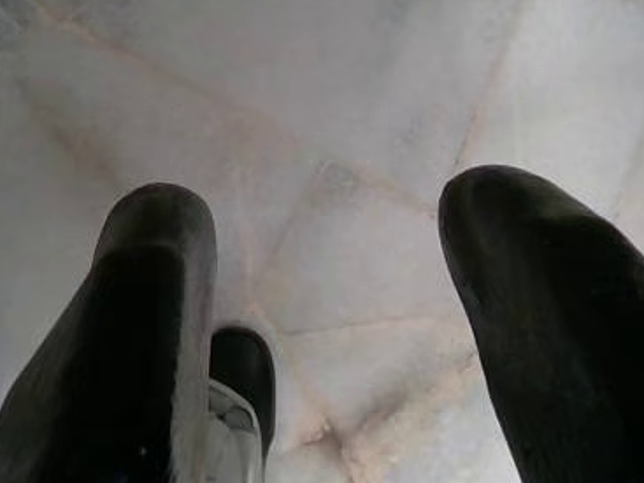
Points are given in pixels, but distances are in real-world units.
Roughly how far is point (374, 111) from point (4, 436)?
58.9cm

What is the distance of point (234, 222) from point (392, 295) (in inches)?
6.07

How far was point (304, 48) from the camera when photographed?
629 millimetres

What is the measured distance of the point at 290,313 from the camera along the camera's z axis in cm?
63.5

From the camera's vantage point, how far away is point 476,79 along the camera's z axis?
25.17 inches

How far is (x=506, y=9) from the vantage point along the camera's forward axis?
2.096 ft

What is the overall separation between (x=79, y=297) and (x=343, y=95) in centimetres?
57.7

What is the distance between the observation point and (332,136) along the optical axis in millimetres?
633

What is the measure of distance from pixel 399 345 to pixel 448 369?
0.156 ft

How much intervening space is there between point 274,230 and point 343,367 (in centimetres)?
13.4

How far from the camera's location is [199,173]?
0.627 m

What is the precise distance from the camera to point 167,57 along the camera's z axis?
2.042 ft

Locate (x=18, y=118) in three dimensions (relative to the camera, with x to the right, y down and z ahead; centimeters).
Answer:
(-27.7, -11.1, 61.6)

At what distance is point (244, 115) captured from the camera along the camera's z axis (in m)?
0.628

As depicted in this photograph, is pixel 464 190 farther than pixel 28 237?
No

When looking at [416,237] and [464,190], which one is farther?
[416,237]

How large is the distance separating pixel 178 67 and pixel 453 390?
14.84 inches

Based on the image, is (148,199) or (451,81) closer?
(148,199)

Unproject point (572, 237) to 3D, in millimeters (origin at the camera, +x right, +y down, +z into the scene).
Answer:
(27, -1, 80)

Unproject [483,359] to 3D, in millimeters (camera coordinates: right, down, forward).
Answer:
(20, 15, 94)

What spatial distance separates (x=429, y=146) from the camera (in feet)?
2.094
